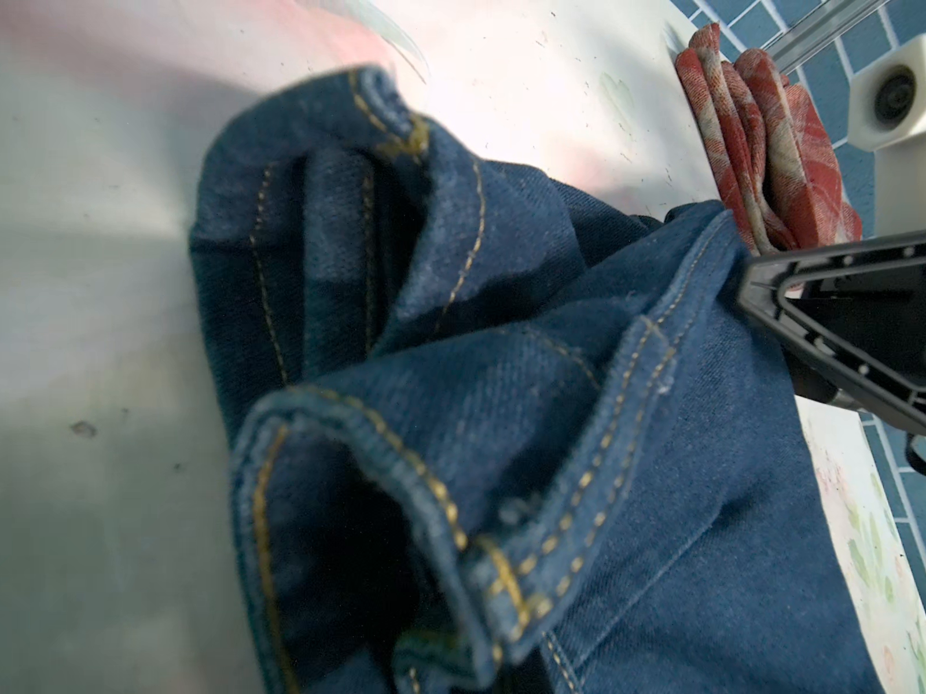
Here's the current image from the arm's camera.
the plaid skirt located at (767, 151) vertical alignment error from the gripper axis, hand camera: Up by 101 millimetres
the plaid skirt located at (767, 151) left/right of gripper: Right
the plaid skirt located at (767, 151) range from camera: 332 millimetres
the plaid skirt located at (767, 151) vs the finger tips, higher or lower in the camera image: Higher
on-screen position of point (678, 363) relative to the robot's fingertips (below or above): Above
